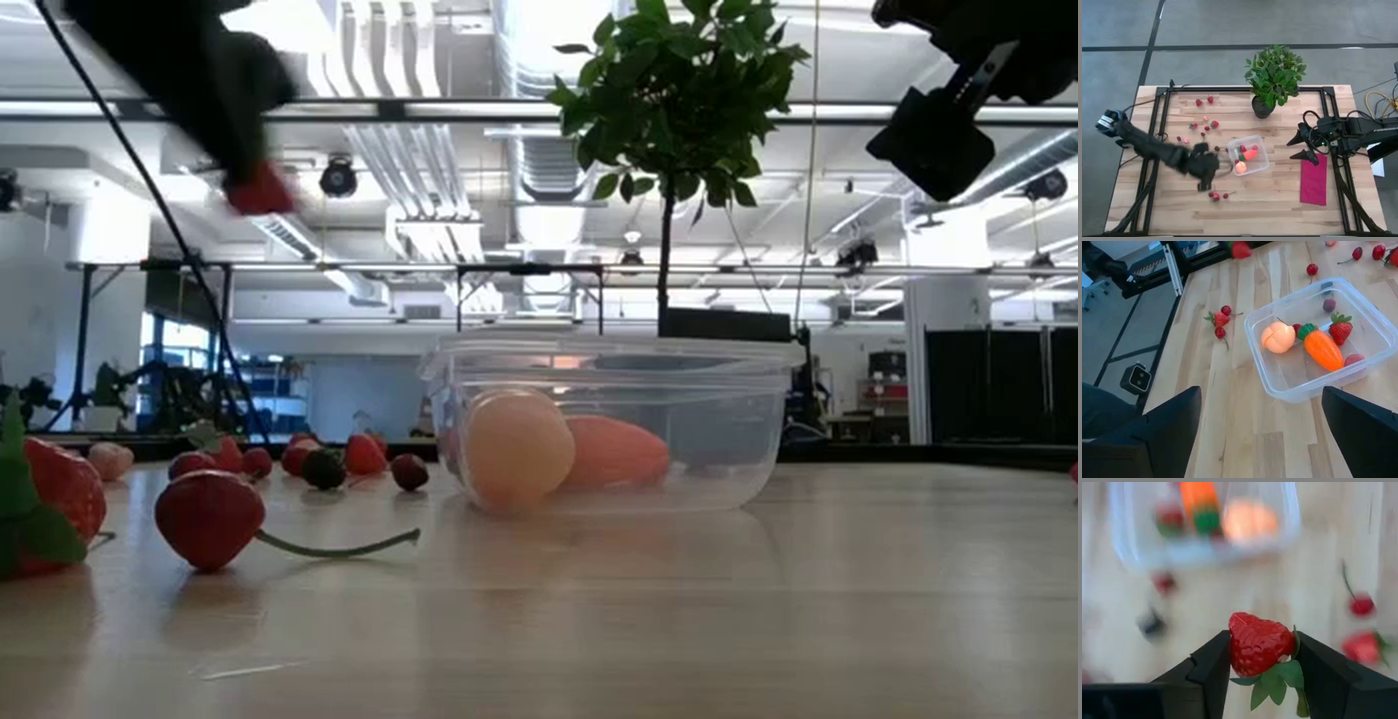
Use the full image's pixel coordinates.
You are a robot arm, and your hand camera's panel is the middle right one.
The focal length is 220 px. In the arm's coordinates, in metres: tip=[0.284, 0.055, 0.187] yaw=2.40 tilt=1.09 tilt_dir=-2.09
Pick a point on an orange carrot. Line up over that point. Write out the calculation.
Orange carrot: pixel (1323, 350)
Where the gripper would land: (1321, 473)
Gap right in the picture ~ 0.039 m
Gap up in the picture ~ 0.146 m
Picture right, in the arm's axes = (cos(yaw), sin(yaw)) = (cos(2.40), sin(2.40)) = (-0.737, 0.675)
Picture up, in the arm's axes = (-sin(yaw), cos(yaw)) = (-0.675, -0.737)
Move = gap right * picture right + gap up * picture up = 0.039 * (-0.737, 0.675) + 0.146 * (-0.675, -0.737) = (-0.127, -0.081) m
New position = tip + move = (0.284, 0.055) + (-0.127, -0.081) = (0.157, -0.026) m
Distance to move = sqrt((-0.127)**2 + (-0.081)**2) = 0.151 m
Lined up to begin with (within 0.02 m)? 0.151 >= 0.02, so no
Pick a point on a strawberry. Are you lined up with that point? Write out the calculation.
Strawberry: pixel (1340, 329)
Where the gripper would land: (1321, 473)
Gap right in the picture ~ 0.069 m
Gap up in the picture ~ 0.180 m
Picture right, in the arm's axes = (cos(yaw), sin(yaw)) = (cos(2.40), sin(2.40)) = (-0.737, 0.675)
Picture up, in the arm's axes = (-sin(yaw), cos(yaw)) = (-0.675, -0.737)
Move = gap right * picture right + gap up * picture up = 0.069 * (-0.737, 0.675) + 0.180 * (-0.675, -0.737) = (-0.172, -0.086) m
New position = tip + move = (0.284, 0.055) + (-0.172, -0.086) = (0.112, -0.031) m
Distance to move = sqrt((-0.172)**2 + (-0.086)**2) = 0.192 m
Lined up (within 0.02 m)? 0.192 >= 0.02, so no
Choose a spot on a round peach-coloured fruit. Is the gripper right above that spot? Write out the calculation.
Round peach-coloured fruit: pixel (1278, 338)
Where the gripper would land: (1321, 473)
Gap right in the picture ~ -0.021 m
Gap up in the picture ~ 0.184 m
Picture right, in the arm's axes = (cos(yaw), sin(yaw)) = (cos(2.40), sin(2.40)) = (-0.737, 0.675)
Picture up, in the arm's axes = (-sin(yaw), cos(yaw)) = (-0.675, -0.737)
Move = gap right * picture right + gap up * picture up = -0.021 * (-0.737, 0.675) + 0.184 * (-0.675, -0.737) = (-0.109, -0.150) m
New position = tip + move = (0.284, 0.055) + (-0.109, -0.150) = (0.175, -0.095) m
Distance to move = sqrt((-0.109)**2 + (-0.150)**2) = 0.185 m
Lined up (within 0.02 m)? 0.185 >= 0.02, so no
